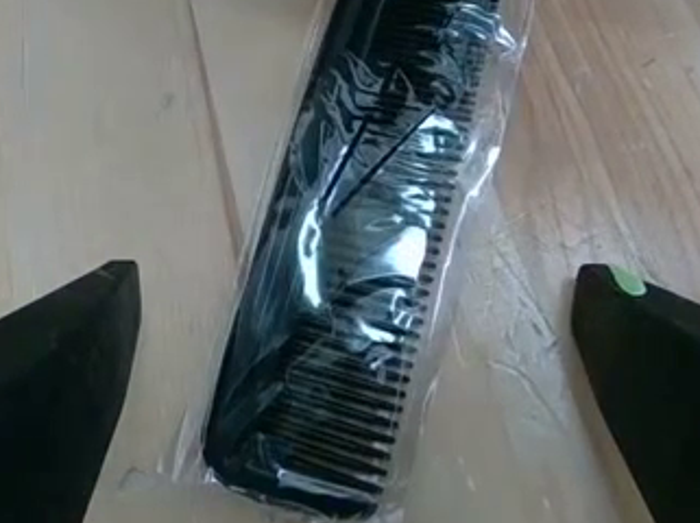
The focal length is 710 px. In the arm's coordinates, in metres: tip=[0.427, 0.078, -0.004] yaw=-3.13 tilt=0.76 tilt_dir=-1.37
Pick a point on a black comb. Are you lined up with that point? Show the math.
Black comb: pixel (308, 406)
Going straight down, the gripper lands at: (366, 301)
Offset right in the picture ~ -0.009 m
Offset up in the picture ~ -0.016 m
Picture right, in the arm's axes = (cos(yaw), sin(yaw)) = (cos(-3.13), sin(-3.13)) = (-1.000, -0.012)
Picture up, in the arm's axes = (-sin(yaw), cos(yaw)) = (0.012, -1.000)
Move = offset right * picture right + offset up * picture up = -0.009 * (-1.000, -0.012) + (-0.016) * (0.012, -1.000) = (0.009, 0.016) m
Target = tip + move = (0.427, 0.078) + (0.009, 0.016) = (0.436, 0.094) m
Distance to move = sqrt(0.009**2 + 0.016**2) = 0.018 m
Lined up (within 0.02 m)? 0.018 < 0.02, so yes
